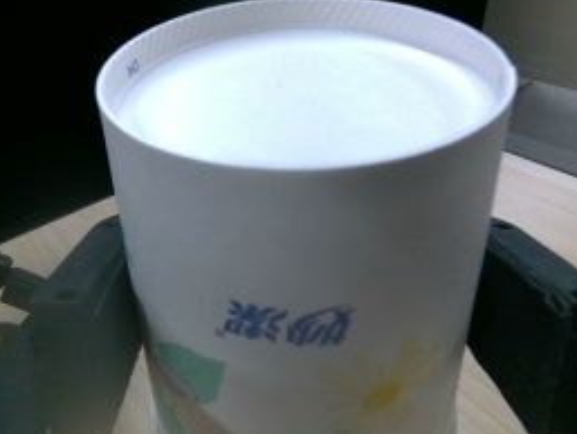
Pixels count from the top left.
Input: Which would the camera see as farther away: pixel [546, 428] or pixel [297, 232]?
Output: Pixel [546, 428].
Input: Which would the camera see as farther away: pixel [519, 25] or pixel [72, 365]?
Output: Pixel [519, 25].
Input: Which would the camera see as farther away: pixel [557, 136] or pixel [221, 392]?
Output: Pixel [557, 136].
Input: Please compute the straight-line distance between pixel [221, 392] and pixel [546, 428]. Don't use digits.
Output: Forty-nine millimetres.
Input: Tell me the distance from the viewpoint to pixel [423, 396]. Don't use digits.
Output: Seventy-six millimetres.
Input: Please give distance of pixel [423, 396] from pixel [557, 136]. Don't use digits.
Output: One thousand eight hundred ninety-nine millimetres.
Input: what's the real distance pixel [72, 365] to pixel [519, 25]
Don't use digits.
Output: One thousand eight hundred fourteen millimetres.
